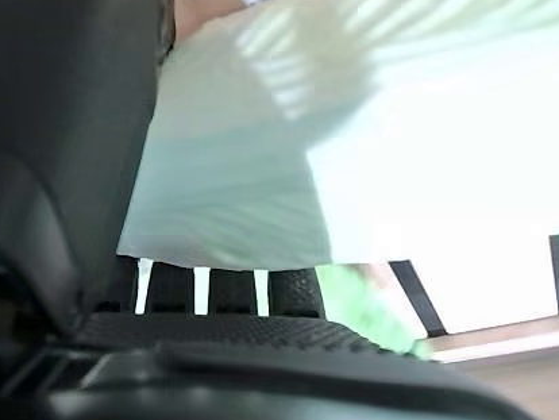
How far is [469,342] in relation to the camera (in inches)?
12.98

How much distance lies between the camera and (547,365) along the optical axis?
12.47 inches

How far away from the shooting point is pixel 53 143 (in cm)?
5.1

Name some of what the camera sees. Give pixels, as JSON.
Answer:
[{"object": "pale stalk", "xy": [363, 137]}]

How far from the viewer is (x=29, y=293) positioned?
4.9 centimetres

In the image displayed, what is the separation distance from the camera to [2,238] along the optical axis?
4.5 centimetres
